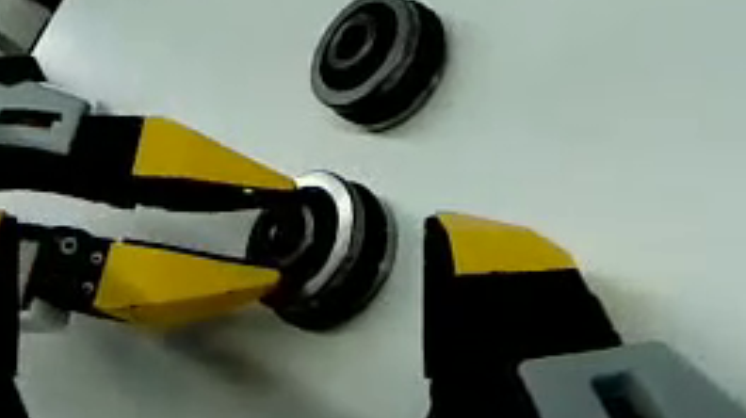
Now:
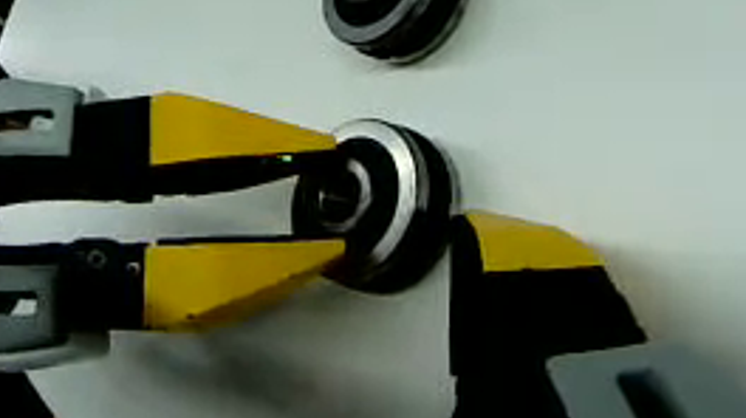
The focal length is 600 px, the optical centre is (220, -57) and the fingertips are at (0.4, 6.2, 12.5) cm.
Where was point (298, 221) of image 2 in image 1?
[250, 248]
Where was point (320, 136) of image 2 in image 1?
[281, 178]
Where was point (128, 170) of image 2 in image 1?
[114, 176]
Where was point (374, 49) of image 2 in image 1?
[347, 113]
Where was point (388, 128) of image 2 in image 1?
[340, 182]
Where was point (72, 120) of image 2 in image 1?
[76, 126]
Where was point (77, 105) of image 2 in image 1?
[83, 115]
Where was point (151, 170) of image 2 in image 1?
[132, 179]
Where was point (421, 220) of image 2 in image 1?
[351, 267]
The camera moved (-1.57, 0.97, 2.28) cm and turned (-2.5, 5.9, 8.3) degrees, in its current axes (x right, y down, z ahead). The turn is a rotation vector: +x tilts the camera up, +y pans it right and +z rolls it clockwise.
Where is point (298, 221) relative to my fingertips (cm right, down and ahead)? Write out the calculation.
Match in image 1: (250, 248)
Lens distortion: significant, but it mostly cancels in the depth
With the camera's turn undone = (250, 248) rotated by (2.5, -5.9, -8.3) degrees = (229, 212)
Parallax in x = 229 - 298 = -69 px
Pixels from centre = 229 - 220 = 9 px
Depth = (focal length · move right - pixels from centre · move ahead) / parallax = (600 · (-1.57) - 9 · 2.28) / (-69) = (-942 - 20.52) / (-69) = -962.52 / (-69) = 13.9 cm
Right of the camera ≈ 2.0 cm
Down from the camera ≈ 7.0 cm
Offset = (right, down, depth) - fingertips = (2.0, 7.0, 13.9) - (0.4, 6.2, 12.5) = (1.6, 0.8, 1.4) cm
Is that point where the fingertips would close? maybe
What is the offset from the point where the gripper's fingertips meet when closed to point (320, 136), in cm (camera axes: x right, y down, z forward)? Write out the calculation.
Match in image 1: (281, 178)
Lens distortion: small
With the camera's turn undone = (281, 178) rotated by (2.5, -5.9, -8.3) degrees = (249, 140)
Parallax in x = 249 - 320 = -71 px
Pixels from centre = 249 - 220 = 29 px
Depth = (focal length · move right - pixels from centre · move ahead) / parallax = (600 · (-1.57) - 29 · 2.28) / (-71) = (-942 - 66.12) / (-71) = -1008.12 / (-71) = 14.2 cm
Right of the camera ≈ 2.5 cm
Down from the camera ≈ 4.8 cm
Offset = (right, down, depth) - fingertips = (2.5, 4.8, 14.2) - (0.4, 6.2, 12.5) = (2.1, -1.4, 1.7) cm
Is that point where the fingertips would close? no
